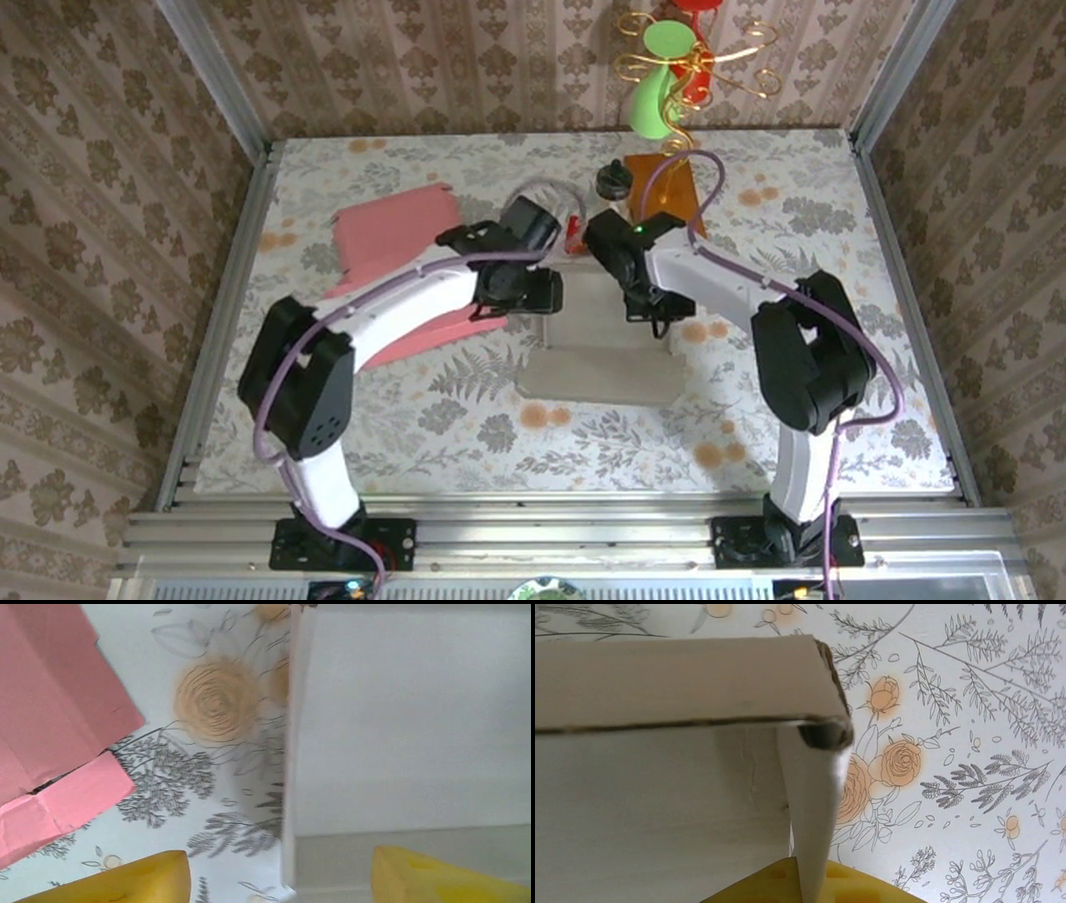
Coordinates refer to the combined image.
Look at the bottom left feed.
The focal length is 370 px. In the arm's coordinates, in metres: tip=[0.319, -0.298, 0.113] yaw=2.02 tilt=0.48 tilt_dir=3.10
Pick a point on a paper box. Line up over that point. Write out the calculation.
Paper box: at (24, 691)
Spot straight below the gripper: (236, 794)
Offset right in the image ~ -0.084 m
Offset up in the image ~ 0.051 m
Image right, in the arm's axes = (cos(yaw), sin(yaw)) = (cos(2.02), sin(2.02)) = (-0.434, 0.901)
Image up, in the arm's axes = (-sin(yaw), cos(yaw)) = (-0.901, -0.434)
Move = offset right * image right + offset up * image up = -0.084 * (-0.434, 0.901) + 0.051 * (-0.901, -0.434) = (-0.009, -0.098) m
Target = tip + move = (0.319, -0.298) + (-0.009, -0.098) = (0.310, -0.396) m
Distance to move = sqrt((-0.009)**2 + (-0.098)**2) = 0.098 m
Lined up to begin with (within 0.02 m)? 0.098 >= 0.02, so no
